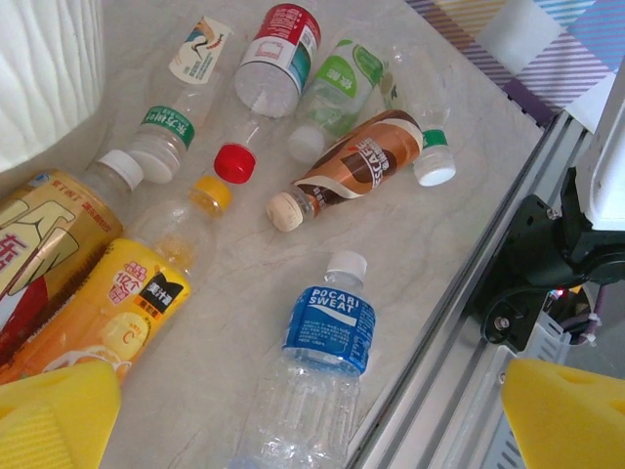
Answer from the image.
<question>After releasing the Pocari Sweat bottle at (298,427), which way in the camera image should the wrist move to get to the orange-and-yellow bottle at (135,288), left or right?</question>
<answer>Left.</answer>
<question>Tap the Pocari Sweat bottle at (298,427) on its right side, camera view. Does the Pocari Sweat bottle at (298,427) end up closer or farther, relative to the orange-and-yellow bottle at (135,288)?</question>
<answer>Closer.</answer>
